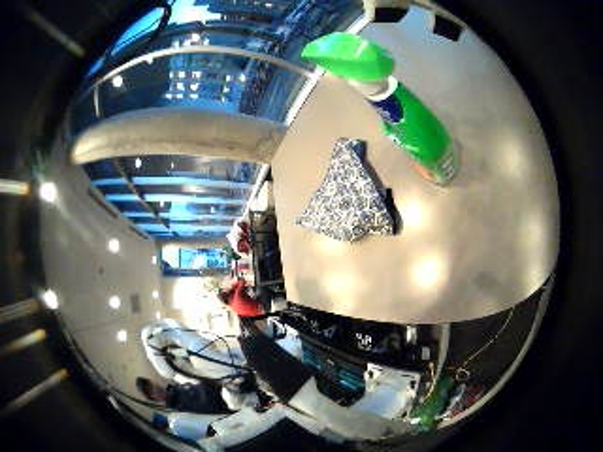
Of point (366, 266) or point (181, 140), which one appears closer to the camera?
point (366, 266)

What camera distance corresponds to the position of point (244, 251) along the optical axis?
1.706 metres

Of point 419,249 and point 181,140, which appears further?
point 181,140

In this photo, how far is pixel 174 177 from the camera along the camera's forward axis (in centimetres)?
239.0

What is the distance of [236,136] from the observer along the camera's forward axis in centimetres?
135.5

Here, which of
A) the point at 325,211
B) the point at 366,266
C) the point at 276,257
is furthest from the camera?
the point at 276,257

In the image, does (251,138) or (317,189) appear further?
(251,138)

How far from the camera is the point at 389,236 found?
0.282m

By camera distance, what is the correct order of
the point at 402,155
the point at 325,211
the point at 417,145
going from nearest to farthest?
the point at 417,145 → the point at 402,155 → the point at 325,211

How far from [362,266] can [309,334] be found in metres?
0.356

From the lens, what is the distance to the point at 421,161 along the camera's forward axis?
13.5 centimetres

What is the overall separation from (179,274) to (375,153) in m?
6.747

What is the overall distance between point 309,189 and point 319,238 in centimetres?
20.5

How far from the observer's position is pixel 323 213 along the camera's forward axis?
1.450 feet

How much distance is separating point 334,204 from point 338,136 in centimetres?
23.8

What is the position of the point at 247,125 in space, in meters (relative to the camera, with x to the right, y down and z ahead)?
(-0.602, -1.110, 1.364)

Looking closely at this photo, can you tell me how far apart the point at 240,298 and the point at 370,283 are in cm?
203.5

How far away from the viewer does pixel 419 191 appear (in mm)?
223

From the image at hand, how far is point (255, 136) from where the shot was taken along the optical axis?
1449 millimetres

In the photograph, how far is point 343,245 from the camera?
400 mm

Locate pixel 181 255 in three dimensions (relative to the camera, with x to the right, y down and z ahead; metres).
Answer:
(-4.750, 1.319, 4.547)

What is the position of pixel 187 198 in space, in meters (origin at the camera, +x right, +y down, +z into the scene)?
(-2.897, -0.607, 3.009)

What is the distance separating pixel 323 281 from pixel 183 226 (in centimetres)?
549.3
